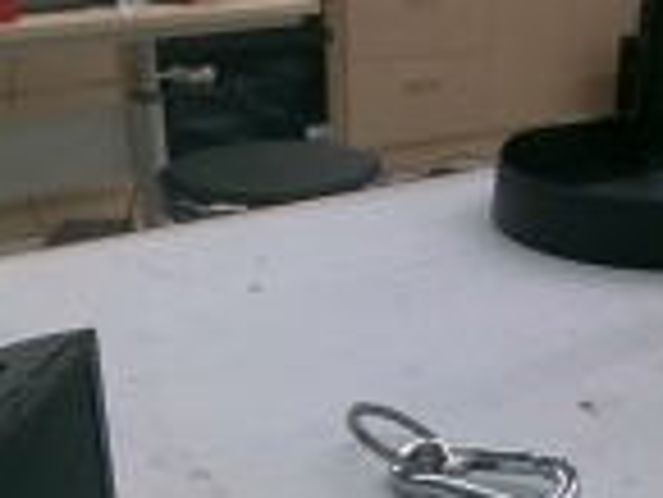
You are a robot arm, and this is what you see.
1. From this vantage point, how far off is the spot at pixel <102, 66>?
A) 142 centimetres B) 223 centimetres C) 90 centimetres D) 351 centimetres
B
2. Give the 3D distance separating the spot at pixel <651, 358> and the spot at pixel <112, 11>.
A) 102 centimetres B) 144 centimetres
B
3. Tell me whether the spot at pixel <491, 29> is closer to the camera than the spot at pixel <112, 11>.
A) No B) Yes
A
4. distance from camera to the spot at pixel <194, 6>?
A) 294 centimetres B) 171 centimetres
B
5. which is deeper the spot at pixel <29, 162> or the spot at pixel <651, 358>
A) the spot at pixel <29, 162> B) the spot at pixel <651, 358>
A
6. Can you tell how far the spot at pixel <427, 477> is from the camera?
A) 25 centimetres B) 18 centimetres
A
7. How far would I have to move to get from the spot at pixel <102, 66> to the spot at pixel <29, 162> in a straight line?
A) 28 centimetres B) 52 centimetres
A
